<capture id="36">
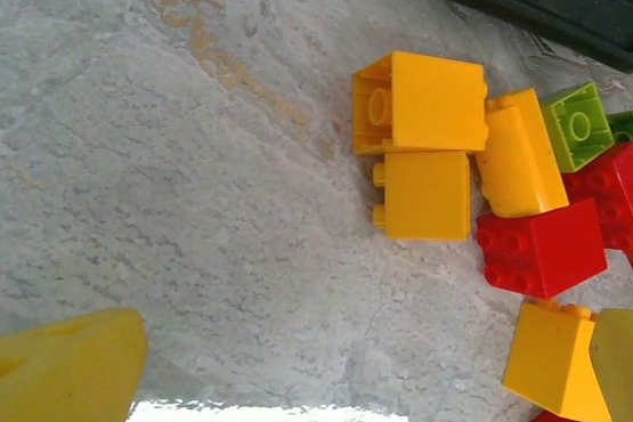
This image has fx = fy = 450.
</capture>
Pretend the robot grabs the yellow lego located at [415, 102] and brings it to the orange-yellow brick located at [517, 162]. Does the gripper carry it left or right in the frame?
Right.

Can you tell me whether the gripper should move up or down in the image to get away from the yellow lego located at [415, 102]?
Down.

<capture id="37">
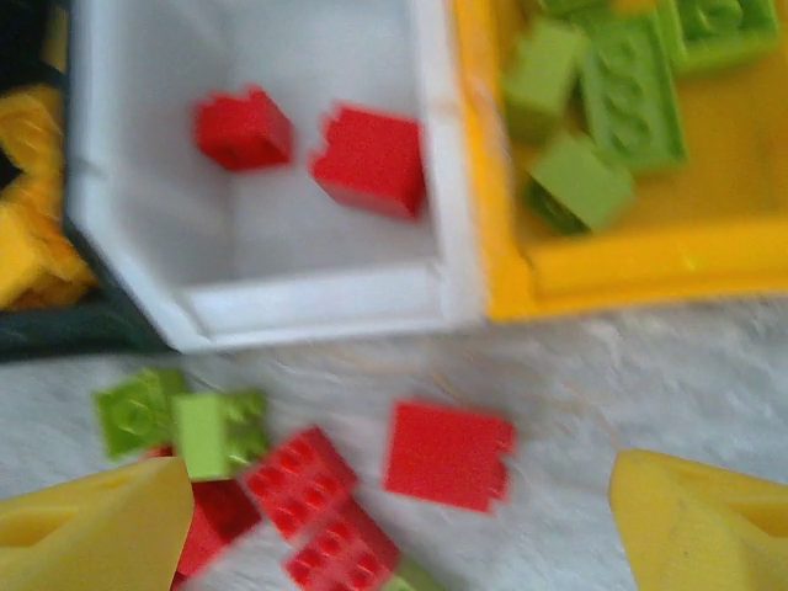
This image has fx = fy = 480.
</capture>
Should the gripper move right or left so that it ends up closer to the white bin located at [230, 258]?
Left.

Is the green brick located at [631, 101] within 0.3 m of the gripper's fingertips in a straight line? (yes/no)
Yes.

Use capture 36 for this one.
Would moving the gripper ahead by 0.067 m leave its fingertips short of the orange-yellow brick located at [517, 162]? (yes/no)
Yes.

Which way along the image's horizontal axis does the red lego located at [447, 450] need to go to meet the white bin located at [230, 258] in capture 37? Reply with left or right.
Left.

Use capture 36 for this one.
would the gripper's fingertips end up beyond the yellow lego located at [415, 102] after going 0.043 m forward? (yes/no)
No.

